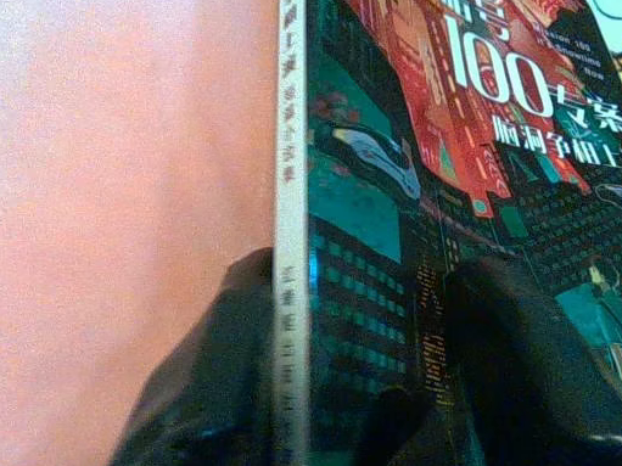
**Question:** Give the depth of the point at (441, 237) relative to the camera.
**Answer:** approximately 11 centimeters

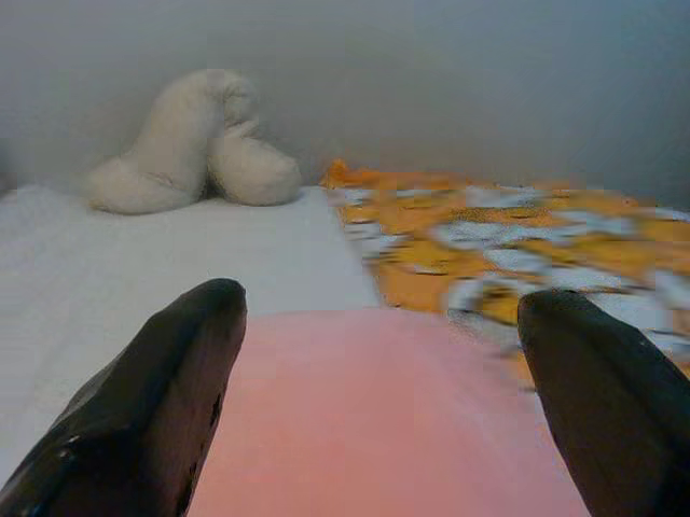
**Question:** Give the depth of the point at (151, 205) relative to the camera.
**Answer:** approximately 92 centimeters

